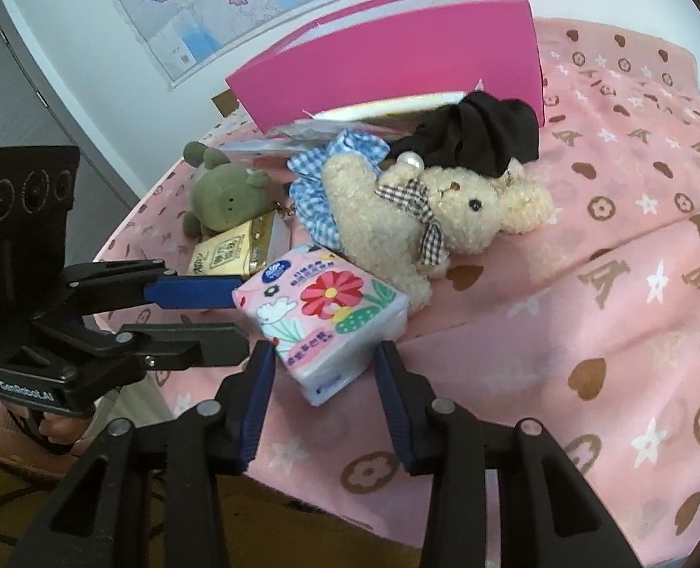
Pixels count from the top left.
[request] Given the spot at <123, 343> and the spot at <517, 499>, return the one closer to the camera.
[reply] The spot at <517, 499>.
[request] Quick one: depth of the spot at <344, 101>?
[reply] 9.5 inches.
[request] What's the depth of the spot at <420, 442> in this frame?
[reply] 2.7 inches.
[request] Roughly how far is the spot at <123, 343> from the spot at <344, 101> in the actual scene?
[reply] 9.9 inches.
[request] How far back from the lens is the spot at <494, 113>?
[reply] 4.9 inches.
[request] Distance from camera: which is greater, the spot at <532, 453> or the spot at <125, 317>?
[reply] The spot at <125, 317>.
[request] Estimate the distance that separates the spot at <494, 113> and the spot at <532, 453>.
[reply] 5.7 inches.
